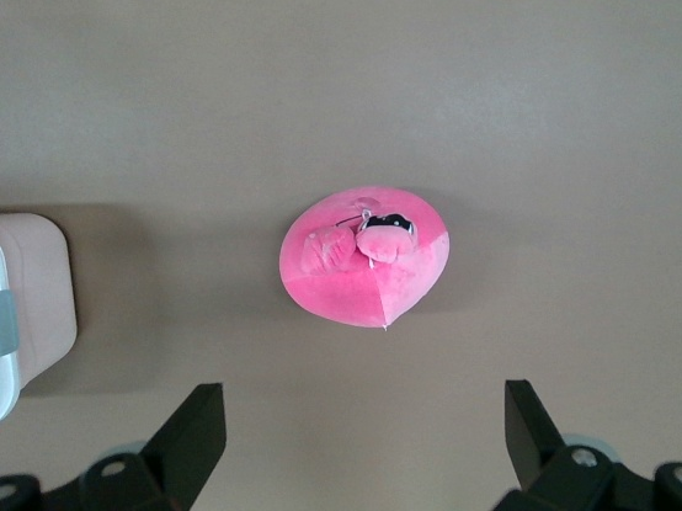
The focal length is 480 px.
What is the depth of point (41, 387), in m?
0.640
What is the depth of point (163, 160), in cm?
59.9
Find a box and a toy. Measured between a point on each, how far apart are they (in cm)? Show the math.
Box: pixel (36, 289), depth ≈ 53.3 cm
Toy: pixel (366, 255), depth ≈ 44.9 cm
Offset across the image ≈ 38.1 cm
Depth offset = 53.3 − 44.9 = 8.4 cm
Total distance = √(offset across the image² + depth offset²) = √(38.1² + 8.4²) = 39.0 cm
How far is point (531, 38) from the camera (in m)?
0.571
